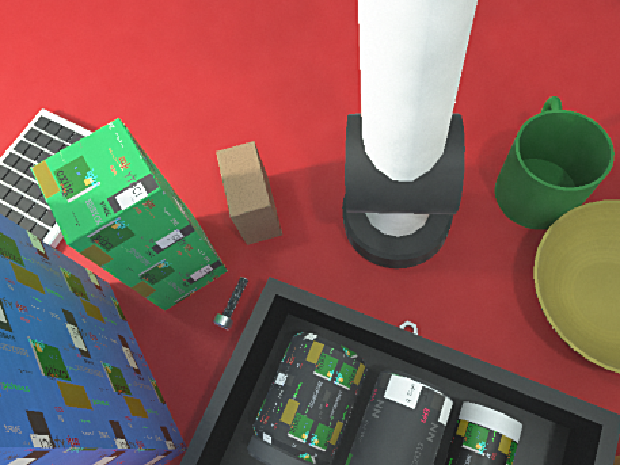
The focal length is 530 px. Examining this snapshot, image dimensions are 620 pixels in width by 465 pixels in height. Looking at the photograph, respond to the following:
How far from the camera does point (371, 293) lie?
530mm

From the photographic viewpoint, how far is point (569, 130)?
504 mm

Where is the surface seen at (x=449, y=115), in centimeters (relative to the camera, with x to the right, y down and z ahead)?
(9.5, -8.0, 35.7)

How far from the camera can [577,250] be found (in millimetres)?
514

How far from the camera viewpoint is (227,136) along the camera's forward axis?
622mm

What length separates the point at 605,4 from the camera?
2.085ft

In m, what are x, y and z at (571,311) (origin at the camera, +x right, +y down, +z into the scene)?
(0.249, 0.075, 0.497)

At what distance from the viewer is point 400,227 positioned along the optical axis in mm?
492

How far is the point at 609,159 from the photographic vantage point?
1.518ft

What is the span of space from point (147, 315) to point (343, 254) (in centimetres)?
21.4

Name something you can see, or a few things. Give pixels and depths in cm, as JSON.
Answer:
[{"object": "jar", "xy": [307, 407], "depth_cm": 42.3}, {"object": "bolt", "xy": [231, 307], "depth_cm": 52.6}, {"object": "box", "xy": [248, 193], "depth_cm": 50.4}]

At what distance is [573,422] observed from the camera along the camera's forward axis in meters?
0.429

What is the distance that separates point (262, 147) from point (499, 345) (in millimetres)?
333
